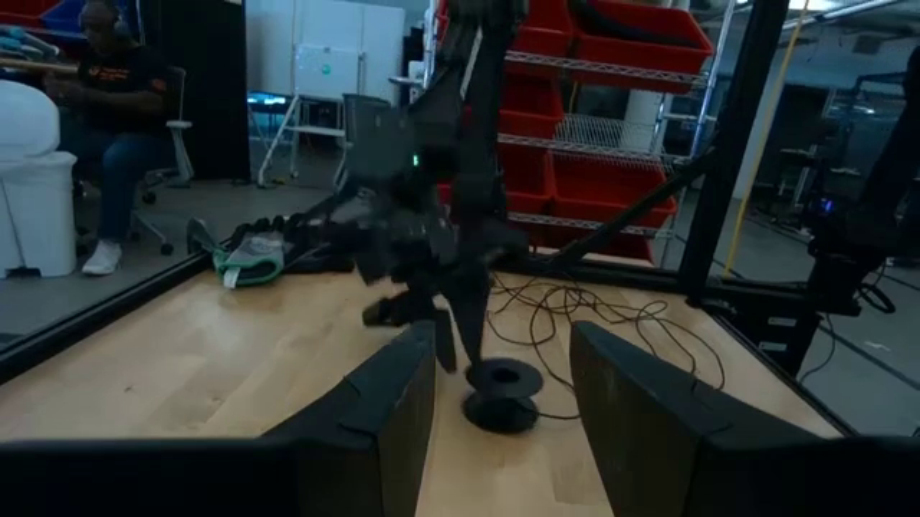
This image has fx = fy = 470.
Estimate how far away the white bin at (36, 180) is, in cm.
235.8
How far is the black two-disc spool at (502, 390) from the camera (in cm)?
39.4
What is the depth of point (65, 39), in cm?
312.7
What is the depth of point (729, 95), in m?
0.657
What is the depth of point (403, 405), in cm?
7.0
